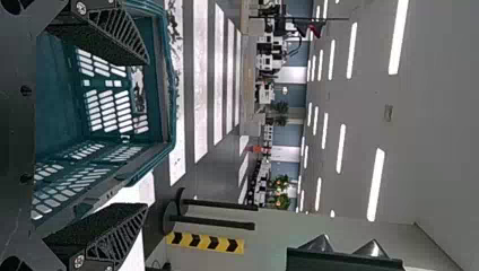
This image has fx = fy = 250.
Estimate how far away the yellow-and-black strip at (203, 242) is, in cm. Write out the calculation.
Actual size: about 77.8 cm
Edges: (167, 238), (243, 247)
Size in pixels = sqrt((243 - 167)^2 + (247 - 238)^2) = 77 px
Depth = focal length * actual size / size in pixels = 250 * 77.8 / 77 = 252.6 cm
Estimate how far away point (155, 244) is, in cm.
226.0
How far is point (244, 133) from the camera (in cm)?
668.7
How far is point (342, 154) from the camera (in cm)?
598.6
